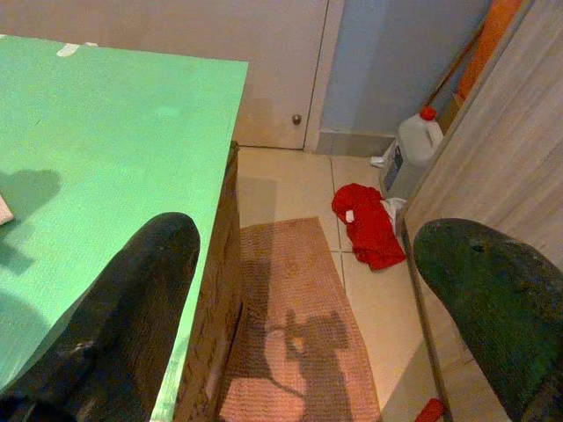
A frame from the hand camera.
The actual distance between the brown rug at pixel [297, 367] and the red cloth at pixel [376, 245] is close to 354 mm.
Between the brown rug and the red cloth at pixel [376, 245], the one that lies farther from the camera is the red cloth.
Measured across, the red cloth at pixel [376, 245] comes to 119 mm.
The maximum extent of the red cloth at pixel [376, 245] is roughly 252 mm.
